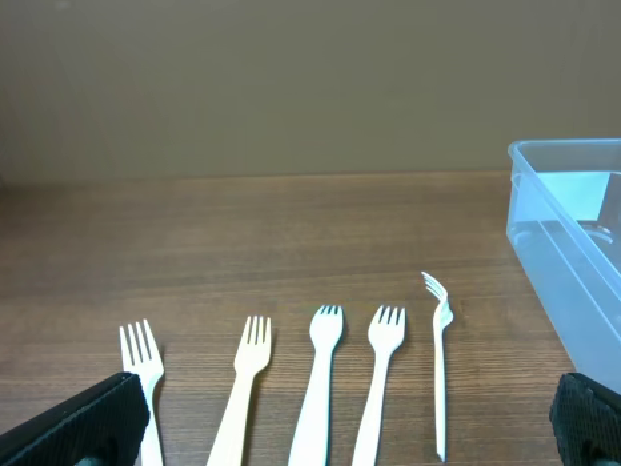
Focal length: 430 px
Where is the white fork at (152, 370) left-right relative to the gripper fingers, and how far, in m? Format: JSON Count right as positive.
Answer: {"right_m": -0.15}
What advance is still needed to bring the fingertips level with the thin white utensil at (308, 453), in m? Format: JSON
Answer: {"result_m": 0.11}
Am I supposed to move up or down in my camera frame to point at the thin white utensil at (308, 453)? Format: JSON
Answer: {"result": "down"}
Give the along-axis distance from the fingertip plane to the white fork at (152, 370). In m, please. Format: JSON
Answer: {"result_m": 0.17}
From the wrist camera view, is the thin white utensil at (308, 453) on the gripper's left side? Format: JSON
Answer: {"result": true}
